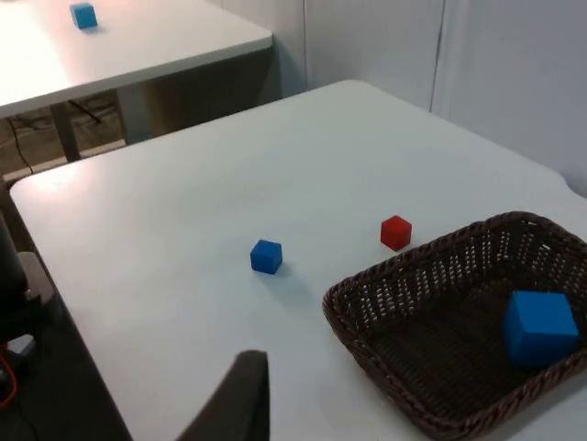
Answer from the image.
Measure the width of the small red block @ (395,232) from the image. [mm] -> To grasp the small red block @ (395,232), the gripper must open about 39 millimetres.
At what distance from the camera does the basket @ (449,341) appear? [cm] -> The basket @ (449,341) lies at roughly 57.4 centimetres from the camera.
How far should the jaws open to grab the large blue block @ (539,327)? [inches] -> Side to side, the width of the large blue block @ (539,327) is about 2.8 inches.
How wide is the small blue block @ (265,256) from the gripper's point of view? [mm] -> The physical width of the small blue block @ (265,256) comes out to 41 millimetres.
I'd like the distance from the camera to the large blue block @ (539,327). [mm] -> The distance between the lens and the large blue block @ (539,327) is 513 millimetres.
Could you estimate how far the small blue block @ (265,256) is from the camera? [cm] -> The camera sees the small blue block @ (265,256) at a depth of 66.6 centimetres.
